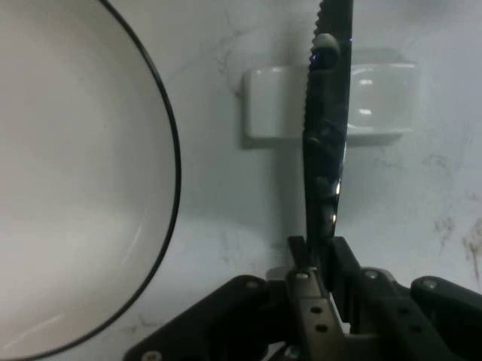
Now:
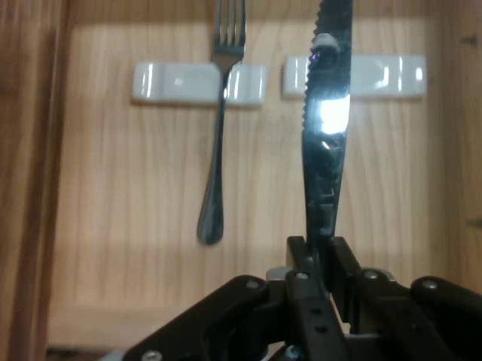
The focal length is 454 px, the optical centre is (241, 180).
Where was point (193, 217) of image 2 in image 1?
out of view
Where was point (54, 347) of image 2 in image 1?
out of view
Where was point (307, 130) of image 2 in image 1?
moved
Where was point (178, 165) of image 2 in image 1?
out of view
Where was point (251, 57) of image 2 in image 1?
out of view
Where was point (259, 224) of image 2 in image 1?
out of view
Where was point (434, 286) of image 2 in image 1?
on the gripper
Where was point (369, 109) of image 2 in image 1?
out of view
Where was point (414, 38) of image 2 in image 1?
out of view
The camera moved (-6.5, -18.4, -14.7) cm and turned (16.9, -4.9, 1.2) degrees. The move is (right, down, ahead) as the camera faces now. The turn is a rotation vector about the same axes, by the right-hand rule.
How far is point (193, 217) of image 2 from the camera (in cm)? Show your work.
Match in image 1: out of view, so can't triangulate
Depth by eye ≈ 38.5 cm
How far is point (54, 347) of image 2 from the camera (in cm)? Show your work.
Match in image 1: out of view, so can't triangulate
Depth by eye ≈ 37.2 cm
